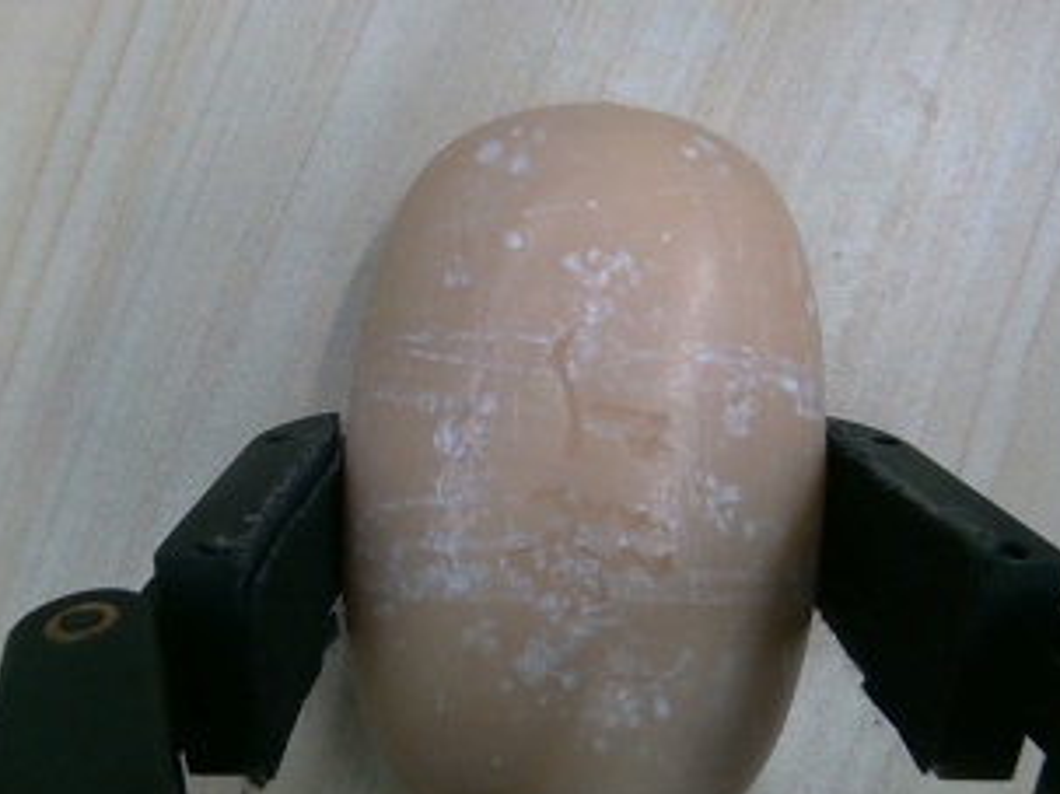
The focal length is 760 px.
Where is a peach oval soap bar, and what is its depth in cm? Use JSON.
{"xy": [582, 456], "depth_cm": 7.2}
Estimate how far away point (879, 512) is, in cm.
7.8
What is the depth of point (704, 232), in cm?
7.6
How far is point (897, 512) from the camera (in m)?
0.075
